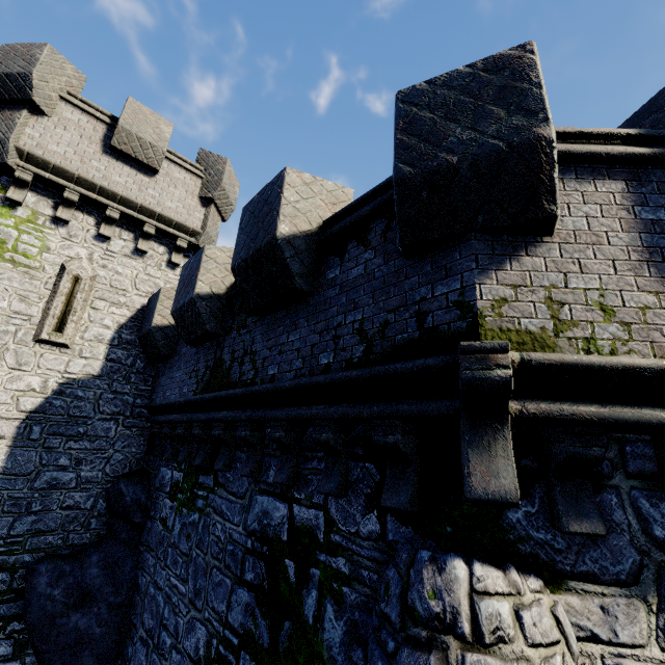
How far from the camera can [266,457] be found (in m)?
5.39

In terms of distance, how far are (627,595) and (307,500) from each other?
3.24 meters

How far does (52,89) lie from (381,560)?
43.9 ft

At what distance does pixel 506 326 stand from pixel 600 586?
2274 millimetres

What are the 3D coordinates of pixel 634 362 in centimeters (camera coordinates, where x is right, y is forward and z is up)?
(235, 259, -23)

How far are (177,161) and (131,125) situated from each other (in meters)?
1.54

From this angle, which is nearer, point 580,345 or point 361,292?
point 580,345

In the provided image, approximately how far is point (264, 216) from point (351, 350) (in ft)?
8.39

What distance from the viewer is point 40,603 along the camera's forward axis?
7.33m

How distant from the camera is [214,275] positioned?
703 cm

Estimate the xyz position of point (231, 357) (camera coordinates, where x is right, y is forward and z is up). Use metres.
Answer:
(-1.90, 6.24, -0.48)

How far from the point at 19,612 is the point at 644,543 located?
37.1 feet

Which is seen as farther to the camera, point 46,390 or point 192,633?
point 46,390

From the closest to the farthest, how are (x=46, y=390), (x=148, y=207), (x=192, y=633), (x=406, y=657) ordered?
(x=406, y=657), (x=192, y=633), (x=46, y=390), (x=148, y=207)

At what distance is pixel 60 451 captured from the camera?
8219 mm

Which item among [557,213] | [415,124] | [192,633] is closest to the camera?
[557,213]

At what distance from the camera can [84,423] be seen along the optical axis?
8.64 metres

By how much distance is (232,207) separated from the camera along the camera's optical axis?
503 inches

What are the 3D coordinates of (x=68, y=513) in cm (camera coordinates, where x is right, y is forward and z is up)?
(-643, 809, -441)

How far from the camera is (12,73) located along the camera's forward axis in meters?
8.57

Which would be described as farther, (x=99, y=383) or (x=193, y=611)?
(x=99, y=383)

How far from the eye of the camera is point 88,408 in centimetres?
877

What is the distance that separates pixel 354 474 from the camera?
3.96 meters
